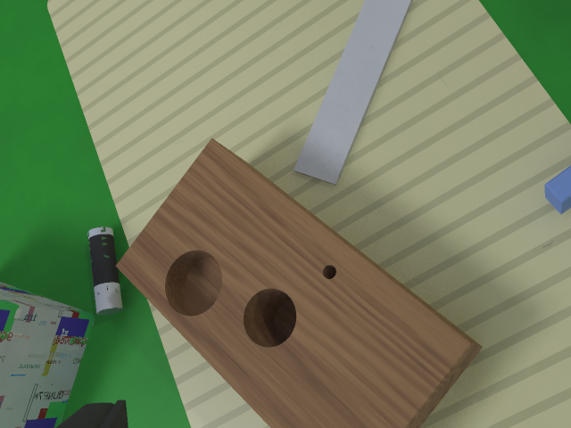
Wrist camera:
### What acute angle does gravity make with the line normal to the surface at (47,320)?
90°

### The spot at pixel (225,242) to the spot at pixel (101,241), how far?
10 centimetres

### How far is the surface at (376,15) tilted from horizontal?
0°

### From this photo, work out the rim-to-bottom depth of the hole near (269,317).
3 centimetres

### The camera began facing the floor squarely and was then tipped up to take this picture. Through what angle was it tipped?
28°

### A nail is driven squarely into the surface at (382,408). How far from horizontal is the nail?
90°

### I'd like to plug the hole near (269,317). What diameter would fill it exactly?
3 centimetres

